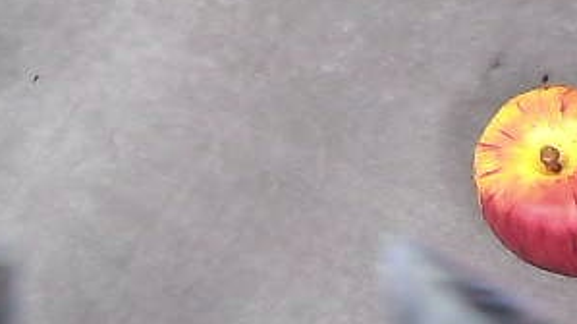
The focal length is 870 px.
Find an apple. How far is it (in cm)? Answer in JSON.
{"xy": [568, 164], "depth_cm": 33.1}
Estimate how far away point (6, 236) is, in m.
0.491
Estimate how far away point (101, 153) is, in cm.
49.7
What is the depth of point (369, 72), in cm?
45.7
